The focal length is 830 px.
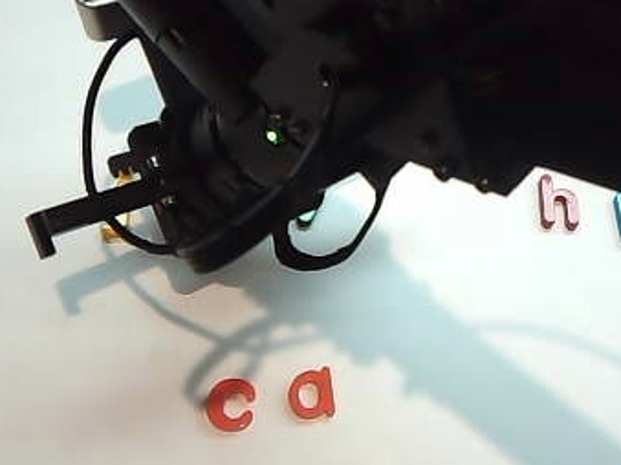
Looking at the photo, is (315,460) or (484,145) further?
(315,460)

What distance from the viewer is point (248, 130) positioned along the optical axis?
25.5 centimetres

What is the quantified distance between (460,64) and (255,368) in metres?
0.267

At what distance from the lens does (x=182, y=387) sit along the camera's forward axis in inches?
15.93

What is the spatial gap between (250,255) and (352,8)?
0.845 ft

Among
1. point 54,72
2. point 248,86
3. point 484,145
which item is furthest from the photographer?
point 54,72

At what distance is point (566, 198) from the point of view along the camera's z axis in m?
0.453

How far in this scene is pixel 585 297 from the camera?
430mm

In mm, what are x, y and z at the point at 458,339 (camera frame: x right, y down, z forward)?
(75, 54, 418)

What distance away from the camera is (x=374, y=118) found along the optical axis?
19.2 centimetres

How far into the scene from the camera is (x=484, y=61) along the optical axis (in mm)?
167

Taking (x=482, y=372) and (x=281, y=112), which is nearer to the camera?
(x=281, y=112)

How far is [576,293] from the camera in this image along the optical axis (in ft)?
1.413

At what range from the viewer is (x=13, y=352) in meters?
0.409

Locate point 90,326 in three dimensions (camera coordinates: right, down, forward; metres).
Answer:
(-0.104, 0.044, 0.415)

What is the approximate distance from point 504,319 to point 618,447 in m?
0.081

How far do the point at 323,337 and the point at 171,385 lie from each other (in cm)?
7.4

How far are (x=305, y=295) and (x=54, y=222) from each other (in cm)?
14.0

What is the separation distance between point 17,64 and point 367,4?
345 mm

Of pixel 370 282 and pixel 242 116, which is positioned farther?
pixel 370 282

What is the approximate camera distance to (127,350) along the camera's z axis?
0.411 metres

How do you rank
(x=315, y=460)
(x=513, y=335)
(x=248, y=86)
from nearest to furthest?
(x=248, y=86) < (x=315, y=460) < (x=513, y=335)

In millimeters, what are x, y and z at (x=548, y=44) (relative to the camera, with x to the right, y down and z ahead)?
(47, -37, 159)
